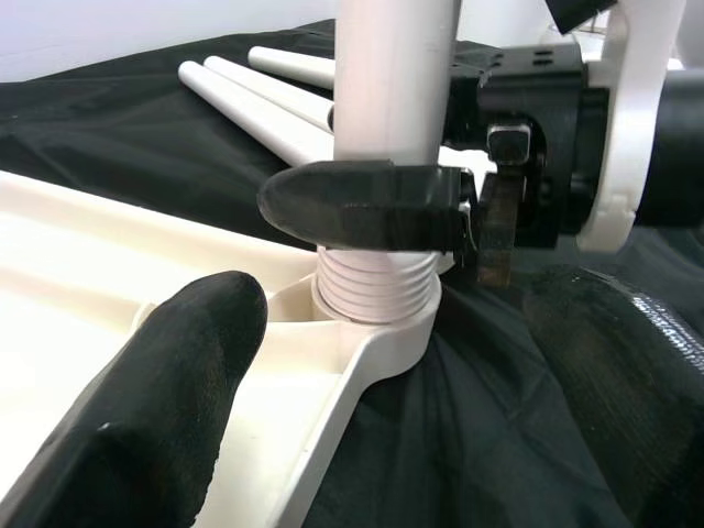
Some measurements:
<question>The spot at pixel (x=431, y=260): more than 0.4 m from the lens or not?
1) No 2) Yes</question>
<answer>1</answer>
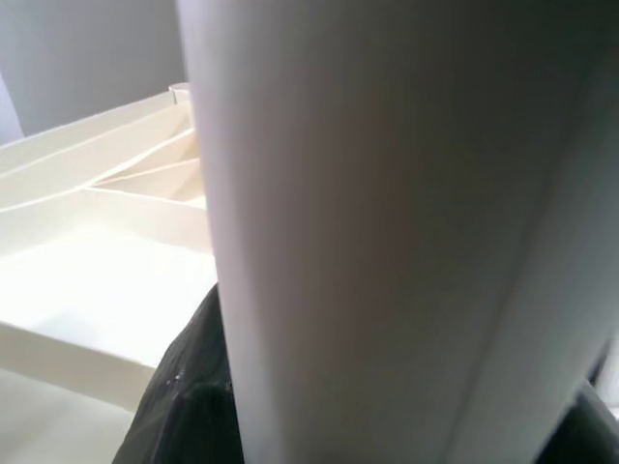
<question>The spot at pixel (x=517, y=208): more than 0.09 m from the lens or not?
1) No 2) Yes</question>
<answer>1</answer>
